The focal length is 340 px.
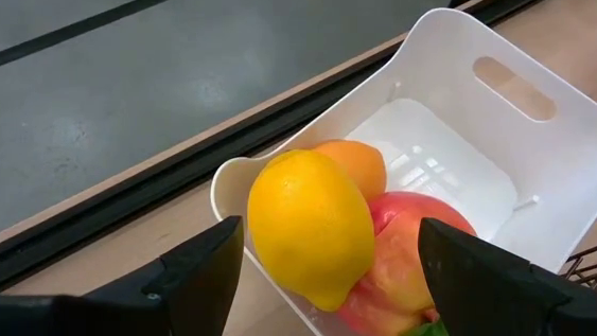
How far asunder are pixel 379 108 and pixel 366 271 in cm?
15.9

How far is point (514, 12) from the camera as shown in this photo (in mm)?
360

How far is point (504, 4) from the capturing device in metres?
0.358

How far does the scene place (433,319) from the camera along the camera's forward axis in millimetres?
149

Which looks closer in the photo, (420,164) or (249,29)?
(420,164)

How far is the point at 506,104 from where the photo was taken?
23.2 cm

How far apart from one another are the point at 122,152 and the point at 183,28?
58.1cm

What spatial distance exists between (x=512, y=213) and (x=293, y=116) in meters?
0.176

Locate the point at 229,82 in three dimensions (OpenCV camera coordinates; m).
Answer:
(-0.256, -0.317, 1.275)

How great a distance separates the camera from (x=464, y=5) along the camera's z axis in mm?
350

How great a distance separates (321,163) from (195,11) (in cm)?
150.2

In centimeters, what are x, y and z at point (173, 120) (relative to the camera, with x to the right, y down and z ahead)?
(-43.7, -16.6, 119.0)

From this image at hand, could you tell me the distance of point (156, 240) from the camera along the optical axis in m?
0.219

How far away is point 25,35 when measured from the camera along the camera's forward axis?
131.1 cm

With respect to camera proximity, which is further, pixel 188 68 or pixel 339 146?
pixel 188 68

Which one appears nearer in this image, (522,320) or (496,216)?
(522,320)

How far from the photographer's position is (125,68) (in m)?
1.273

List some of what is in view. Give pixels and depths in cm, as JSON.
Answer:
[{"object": "lemon", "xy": [309, 228], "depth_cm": 13.1}, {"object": "white tray", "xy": [544, 141], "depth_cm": 22.4}]
